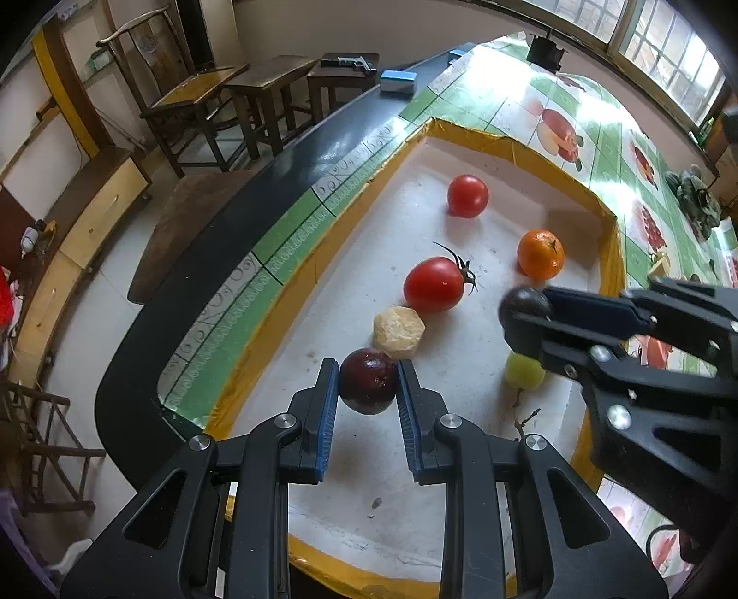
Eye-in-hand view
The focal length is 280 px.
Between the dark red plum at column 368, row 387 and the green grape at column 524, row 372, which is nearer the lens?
dark red plum

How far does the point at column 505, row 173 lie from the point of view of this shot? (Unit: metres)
0.207

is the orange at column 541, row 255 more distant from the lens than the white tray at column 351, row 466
yes

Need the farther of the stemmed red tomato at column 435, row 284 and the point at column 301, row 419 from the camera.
stemmed red tomato at column 435, row 284

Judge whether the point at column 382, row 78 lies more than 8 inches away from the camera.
yes

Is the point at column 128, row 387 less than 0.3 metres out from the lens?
yes

